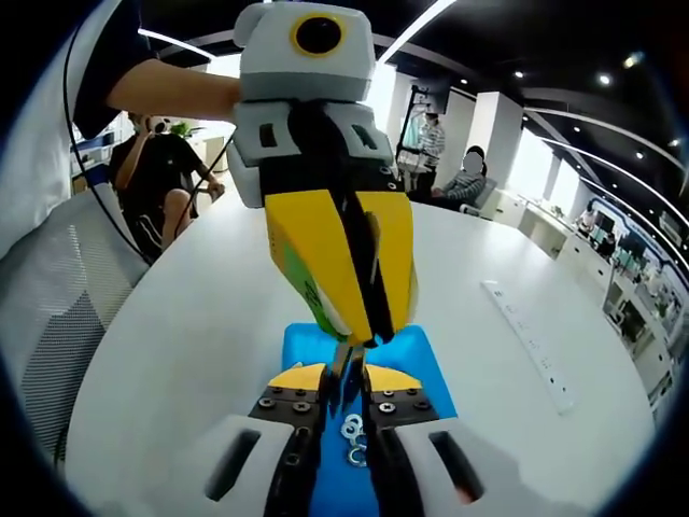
Tell me how far it is between the point at column 303, row 203 and the point at column 289, row 121. I need it in cm. Leave out the unit.
6.3
What's the z-distance of the point at column 343, row 111 from the camera in cm? Leave out the unit.
10.9
From where the camera sits, does the point at column 481, row 169 lie nearer than the point at column 380, row 159? True or false?
False.
